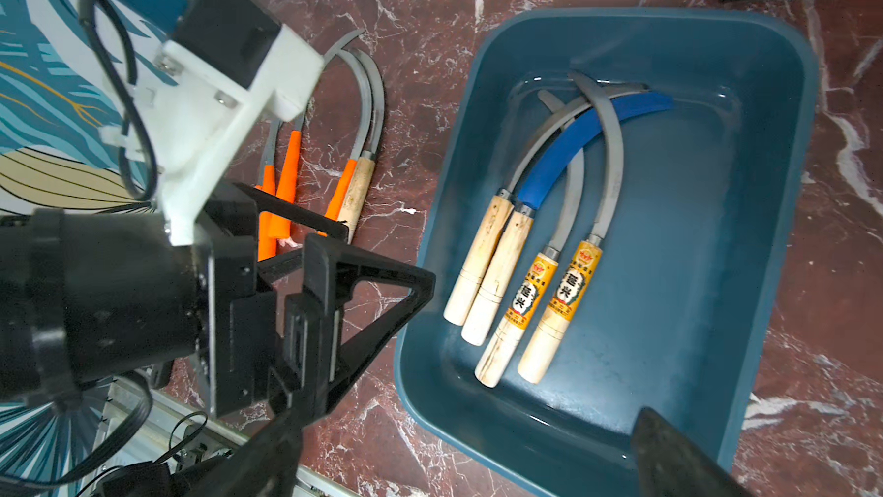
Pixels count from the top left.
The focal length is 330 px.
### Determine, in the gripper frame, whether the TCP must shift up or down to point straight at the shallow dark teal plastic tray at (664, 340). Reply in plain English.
For pointing at the shallow dark teal plastic tray at (664, 340), the required vertical shift in the gripper's frame is down.

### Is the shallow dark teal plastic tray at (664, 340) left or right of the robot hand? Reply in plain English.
From the hand's current position, the shallow dark teal plastic tray is to the right.

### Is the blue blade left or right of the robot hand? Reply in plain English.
From the hand's current position, the blue blade is to the right.

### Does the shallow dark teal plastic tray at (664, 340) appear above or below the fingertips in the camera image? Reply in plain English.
In the camera image, the shallow dark teal plastic tray at (664, 340) is above the fingertips.

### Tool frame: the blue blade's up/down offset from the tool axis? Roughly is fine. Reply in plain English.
According to the wrist camera, the blue blade sits relative to the claw's center line at 5 centimetres up.

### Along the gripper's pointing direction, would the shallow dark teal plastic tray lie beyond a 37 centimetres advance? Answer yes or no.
No

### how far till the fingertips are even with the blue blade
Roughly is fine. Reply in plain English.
Counting only the direction the gripper points, the blue blade is ahead of the jaw tips by 27 centimetres.

